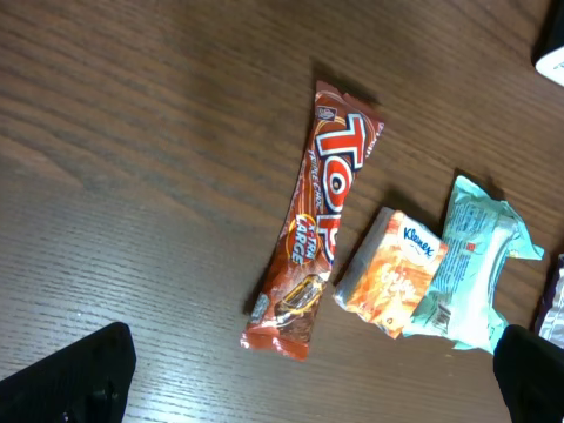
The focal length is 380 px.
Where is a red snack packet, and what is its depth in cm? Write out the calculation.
Location: (347, 128)
Opposite edges: (276, 350), (352, 97)
Size in pixels = sqrt((352 - 276)^2 + (350 - 97)^2) = 264 px
Actual size: about 17.0 cm
Depth = focal length * actual size / size in pixels = 380 * 17.0 / 264 = 24.5 cm
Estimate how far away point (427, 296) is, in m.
0.268
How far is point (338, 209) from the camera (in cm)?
23.0
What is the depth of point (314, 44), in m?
0.245
